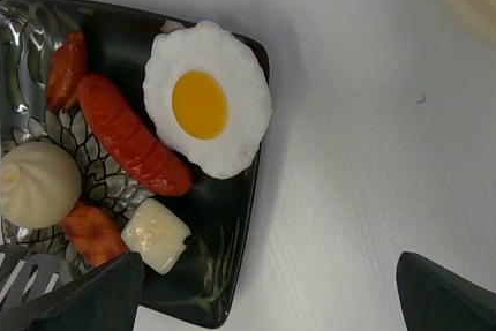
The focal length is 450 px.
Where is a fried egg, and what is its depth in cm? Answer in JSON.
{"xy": [205, 89], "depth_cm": 25.3}
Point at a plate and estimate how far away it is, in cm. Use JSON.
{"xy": [195, 293], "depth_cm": 30.8}
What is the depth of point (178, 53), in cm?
25.6
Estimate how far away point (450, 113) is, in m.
0.24
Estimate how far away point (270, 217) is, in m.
0.29
